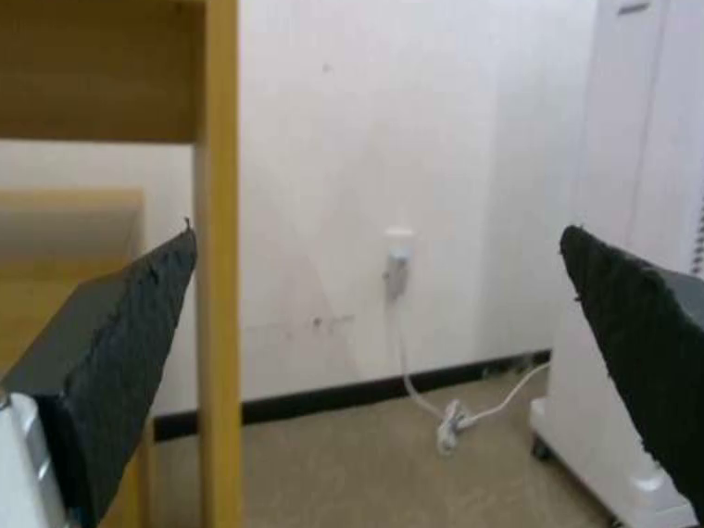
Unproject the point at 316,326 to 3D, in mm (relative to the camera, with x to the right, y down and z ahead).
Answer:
(-92, 120, 1168)

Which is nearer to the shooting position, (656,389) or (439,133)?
(656,389)

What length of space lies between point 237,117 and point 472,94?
0.941 meters

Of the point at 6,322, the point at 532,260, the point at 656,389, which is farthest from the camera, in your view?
the point at 532,260

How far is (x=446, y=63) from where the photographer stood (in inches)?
44.21

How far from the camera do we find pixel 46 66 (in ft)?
1.239

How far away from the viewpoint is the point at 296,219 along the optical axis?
108.5 cm

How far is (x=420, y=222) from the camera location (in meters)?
1.199

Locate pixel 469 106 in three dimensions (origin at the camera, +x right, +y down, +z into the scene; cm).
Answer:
(30.5, -31.0, 116.9)

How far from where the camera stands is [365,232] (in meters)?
1.154

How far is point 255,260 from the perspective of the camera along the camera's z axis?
1074mm

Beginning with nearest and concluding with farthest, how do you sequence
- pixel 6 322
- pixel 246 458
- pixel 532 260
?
1. pixel 6 322
2. pixel 246 458
3. pixel 532 260

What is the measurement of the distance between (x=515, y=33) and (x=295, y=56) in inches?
23.21

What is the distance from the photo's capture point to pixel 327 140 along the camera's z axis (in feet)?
3.502

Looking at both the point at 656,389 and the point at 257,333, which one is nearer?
the point at 656,389

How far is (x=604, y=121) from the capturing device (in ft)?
2.777

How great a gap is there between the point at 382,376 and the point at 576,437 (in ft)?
1.686

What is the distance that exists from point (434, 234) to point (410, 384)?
1.068 feet

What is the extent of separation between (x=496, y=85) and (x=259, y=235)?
26.92 inches

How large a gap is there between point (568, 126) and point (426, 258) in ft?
1.666

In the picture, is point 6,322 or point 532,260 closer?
point 6,322

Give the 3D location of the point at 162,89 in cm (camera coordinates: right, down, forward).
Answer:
(-18.0, -12.5, 42.1)

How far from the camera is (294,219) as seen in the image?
3.552 feet
